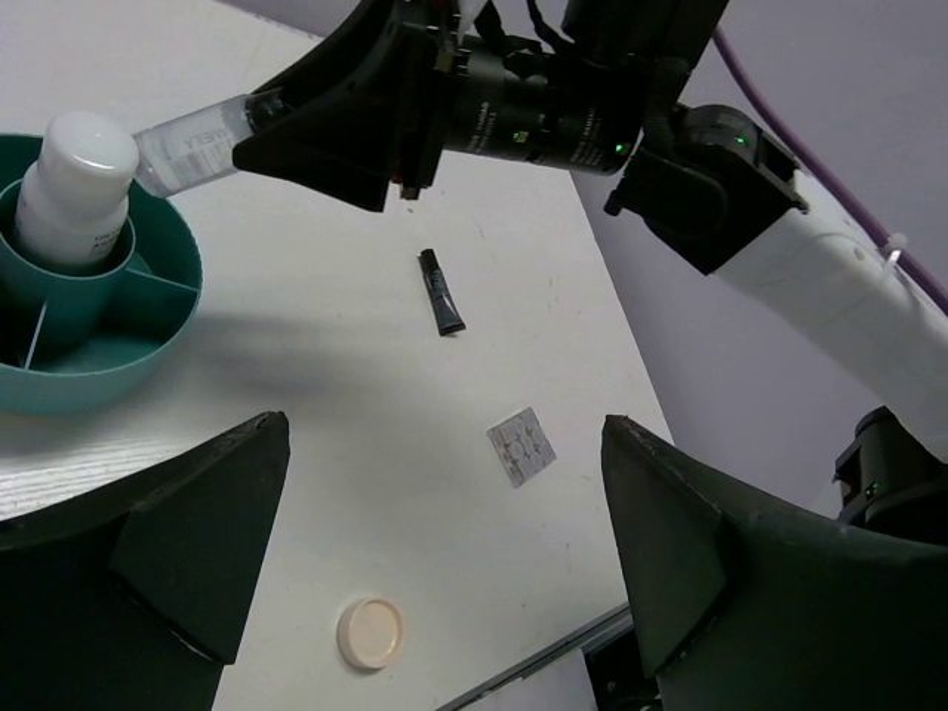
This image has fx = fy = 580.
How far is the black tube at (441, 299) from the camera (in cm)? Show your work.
Physical size ≈ 9.7 cm
Edges: (425, 249), (453, 332)
Size in the image = √((453 − 425)² + (332 − 249)²) = 88 px
Distance from the camera = focal length × physical size ÷ size in the image = 580 × 9.7 ÷ 88 = 63.9 cm
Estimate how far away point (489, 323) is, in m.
0.678
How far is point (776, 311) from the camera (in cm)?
31.9
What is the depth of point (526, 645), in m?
0.533
